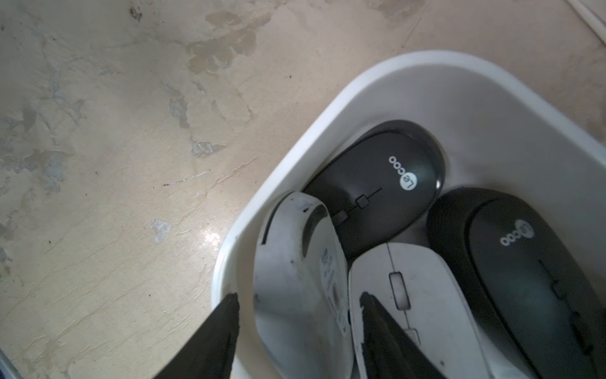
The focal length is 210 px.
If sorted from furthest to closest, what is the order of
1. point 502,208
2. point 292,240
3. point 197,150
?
point 197,150 > point 502,208 > point 292,240

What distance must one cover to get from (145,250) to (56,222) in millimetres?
86

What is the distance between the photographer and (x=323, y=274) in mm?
97

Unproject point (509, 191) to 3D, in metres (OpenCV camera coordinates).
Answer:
(0.130, 0.002, 0.132)

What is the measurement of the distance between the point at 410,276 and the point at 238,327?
9.1 cm

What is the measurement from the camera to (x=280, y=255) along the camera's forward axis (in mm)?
84

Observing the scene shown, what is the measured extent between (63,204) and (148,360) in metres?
0.143

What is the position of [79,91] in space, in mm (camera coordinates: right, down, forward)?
(-192, -78, 185)

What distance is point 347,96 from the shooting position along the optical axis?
0.312ft

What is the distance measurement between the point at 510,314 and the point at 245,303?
0.415 feet

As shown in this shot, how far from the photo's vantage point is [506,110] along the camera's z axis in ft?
0.344

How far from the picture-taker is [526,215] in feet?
0.360

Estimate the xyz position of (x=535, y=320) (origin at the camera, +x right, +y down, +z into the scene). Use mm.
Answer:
(112, 59, 101)

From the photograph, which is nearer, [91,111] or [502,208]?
[502,208]

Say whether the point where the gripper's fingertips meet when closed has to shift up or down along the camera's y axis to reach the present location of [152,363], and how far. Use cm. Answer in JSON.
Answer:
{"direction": "down", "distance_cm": 8.2}

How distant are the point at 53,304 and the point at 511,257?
33.1 cm

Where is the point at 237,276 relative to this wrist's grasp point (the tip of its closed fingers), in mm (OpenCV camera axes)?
(-29, -12, 4)

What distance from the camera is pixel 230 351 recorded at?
8.5cm

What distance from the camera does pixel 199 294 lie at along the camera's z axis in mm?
170

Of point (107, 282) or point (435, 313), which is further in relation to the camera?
point (107, 282)

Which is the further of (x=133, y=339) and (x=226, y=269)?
(x=133, y=339)

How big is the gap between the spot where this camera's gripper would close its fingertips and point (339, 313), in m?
0.022

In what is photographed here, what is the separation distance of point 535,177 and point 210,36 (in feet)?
0.783

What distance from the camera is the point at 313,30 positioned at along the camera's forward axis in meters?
0.166

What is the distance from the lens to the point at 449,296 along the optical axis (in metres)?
0.107

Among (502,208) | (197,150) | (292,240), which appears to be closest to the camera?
(292,240)

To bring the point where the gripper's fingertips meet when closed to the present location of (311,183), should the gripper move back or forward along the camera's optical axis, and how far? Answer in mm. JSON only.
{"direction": "forward", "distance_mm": 46}
